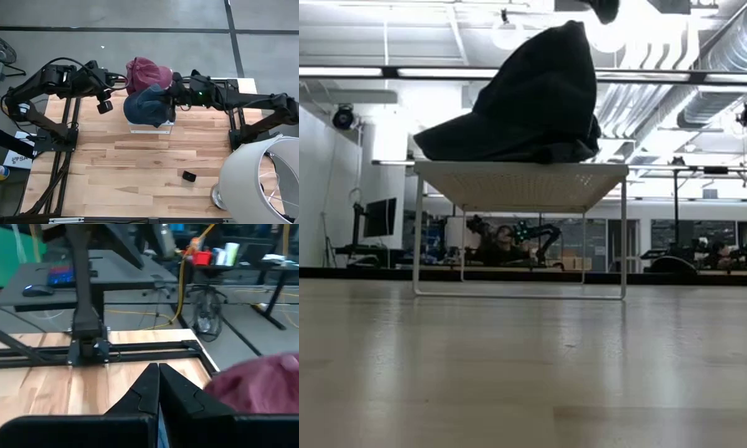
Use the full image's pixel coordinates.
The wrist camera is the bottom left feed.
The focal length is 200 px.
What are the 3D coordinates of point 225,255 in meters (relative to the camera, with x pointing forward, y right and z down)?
(2.171, 0.804, -0.859)

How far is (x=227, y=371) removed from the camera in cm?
31.1

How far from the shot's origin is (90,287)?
50.8 cm

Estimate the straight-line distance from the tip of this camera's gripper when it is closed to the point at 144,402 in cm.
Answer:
4.7

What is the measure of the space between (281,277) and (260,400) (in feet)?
10.12

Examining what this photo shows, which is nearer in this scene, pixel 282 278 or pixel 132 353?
pixel 132 353

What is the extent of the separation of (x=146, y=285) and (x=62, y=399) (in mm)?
611

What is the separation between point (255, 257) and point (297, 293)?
7.303ft

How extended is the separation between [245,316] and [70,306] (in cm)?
270.8

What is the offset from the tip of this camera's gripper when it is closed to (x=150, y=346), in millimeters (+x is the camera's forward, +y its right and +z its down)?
(593, -4, 19)

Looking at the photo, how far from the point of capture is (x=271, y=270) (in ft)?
7.54

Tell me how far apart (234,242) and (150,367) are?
249.0 cm

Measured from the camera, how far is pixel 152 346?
0.71m

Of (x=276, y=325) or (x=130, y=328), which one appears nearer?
(x=130, y=328)

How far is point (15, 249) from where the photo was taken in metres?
2.89

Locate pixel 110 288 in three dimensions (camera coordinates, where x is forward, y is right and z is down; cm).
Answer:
(88.2, -17.2, -21.0)

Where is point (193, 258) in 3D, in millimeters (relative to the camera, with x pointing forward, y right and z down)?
(2222, 478, -855)

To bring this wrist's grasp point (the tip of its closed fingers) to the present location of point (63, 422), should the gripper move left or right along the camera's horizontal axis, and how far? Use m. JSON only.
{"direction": "left", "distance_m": 0.021}

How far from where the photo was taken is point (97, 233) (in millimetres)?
228

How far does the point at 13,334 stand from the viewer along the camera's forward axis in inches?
27.73

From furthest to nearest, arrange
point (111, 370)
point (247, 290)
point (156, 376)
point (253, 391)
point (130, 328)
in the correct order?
point (247, 290), point (130, 328), point (111, 370), point (253, 391), point (156, 376)

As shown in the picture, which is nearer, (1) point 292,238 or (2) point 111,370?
(2) point 111,370

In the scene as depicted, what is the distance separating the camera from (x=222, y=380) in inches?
11.91

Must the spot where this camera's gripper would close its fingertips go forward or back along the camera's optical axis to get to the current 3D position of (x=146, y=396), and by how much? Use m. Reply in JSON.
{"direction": "back", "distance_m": 0.042}

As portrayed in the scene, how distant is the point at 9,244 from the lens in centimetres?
283.4

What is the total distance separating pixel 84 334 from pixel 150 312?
91.39 inches

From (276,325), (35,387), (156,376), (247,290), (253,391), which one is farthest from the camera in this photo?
(247,290)
